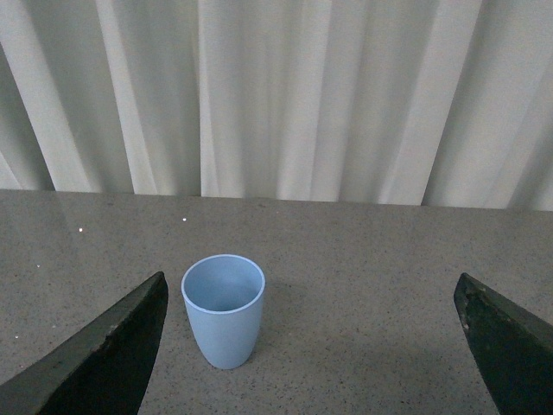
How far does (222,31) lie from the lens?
506mm

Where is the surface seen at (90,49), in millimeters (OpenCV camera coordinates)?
(-303, -266, 557)

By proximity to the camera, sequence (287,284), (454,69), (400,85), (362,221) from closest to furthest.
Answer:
(287,284), (454,69), (400,85), (362,221)

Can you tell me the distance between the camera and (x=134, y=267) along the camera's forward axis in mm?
502

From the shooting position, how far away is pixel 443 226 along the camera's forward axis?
0.611m

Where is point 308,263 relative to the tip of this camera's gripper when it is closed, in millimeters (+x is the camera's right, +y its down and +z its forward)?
(39, 55, 417)

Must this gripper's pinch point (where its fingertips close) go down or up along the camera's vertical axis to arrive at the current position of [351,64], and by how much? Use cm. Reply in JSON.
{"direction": "up", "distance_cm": 25.1}

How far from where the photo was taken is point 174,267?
1.648ft

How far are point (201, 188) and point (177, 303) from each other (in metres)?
0.296

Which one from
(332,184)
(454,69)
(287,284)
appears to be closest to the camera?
(287,284)

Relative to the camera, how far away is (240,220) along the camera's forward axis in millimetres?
615

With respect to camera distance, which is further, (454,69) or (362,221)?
(362,221)

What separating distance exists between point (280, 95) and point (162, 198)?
305 mm

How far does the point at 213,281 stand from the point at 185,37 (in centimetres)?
40.6

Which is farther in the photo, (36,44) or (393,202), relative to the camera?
(393,202)

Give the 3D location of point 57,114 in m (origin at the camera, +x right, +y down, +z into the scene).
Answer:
(-0.379, -0.170, 0.592)

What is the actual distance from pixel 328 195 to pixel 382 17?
313 millimetres

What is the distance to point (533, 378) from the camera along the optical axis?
7.3cm

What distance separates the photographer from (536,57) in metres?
0.503

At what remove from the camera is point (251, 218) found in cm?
62.5

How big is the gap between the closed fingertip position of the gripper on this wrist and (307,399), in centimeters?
28.7

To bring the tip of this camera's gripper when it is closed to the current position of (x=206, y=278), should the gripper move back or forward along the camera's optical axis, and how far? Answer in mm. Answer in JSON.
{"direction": "forward", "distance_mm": 271}

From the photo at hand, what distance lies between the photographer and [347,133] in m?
0.603

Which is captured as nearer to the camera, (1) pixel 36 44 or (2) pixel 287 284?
(2) pixel 287 284

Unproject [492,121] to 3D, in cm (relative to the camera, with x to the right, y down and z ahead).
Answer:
(35.9, -15.1, 56.5)

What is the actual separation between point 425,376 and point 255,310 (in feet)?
0.647

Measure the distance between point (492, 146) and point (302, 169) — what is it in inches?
12.99
